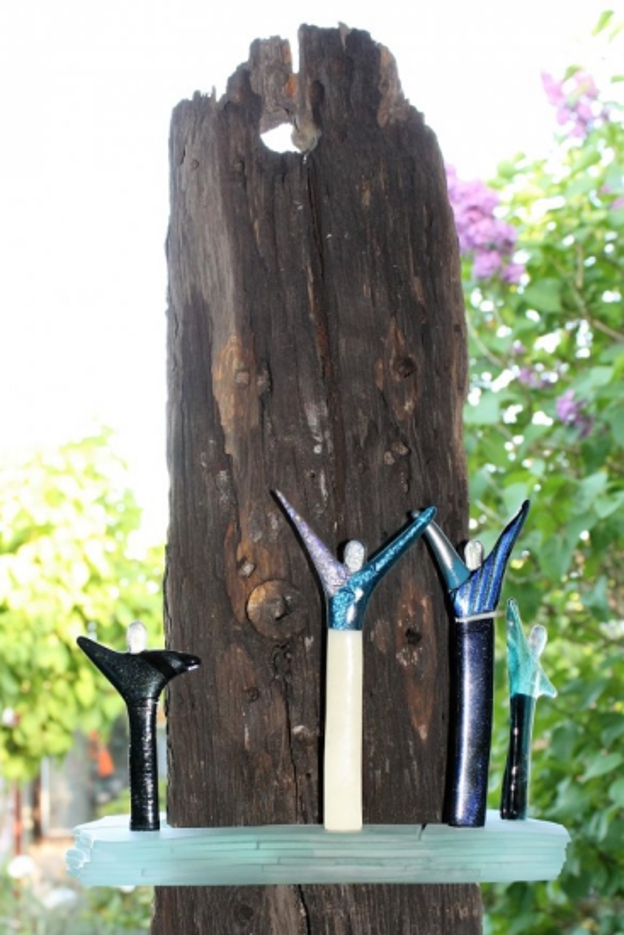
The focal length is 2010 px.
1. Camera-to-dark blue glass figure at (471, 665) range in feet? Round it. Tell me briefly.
Somewhere near 5 ft.
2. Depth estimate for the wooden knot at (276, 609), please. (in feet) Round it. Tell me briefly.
I'd estimate 5 ft.
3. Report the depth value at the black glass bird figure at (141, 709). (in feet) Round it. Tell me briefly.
5 ft from the camera.
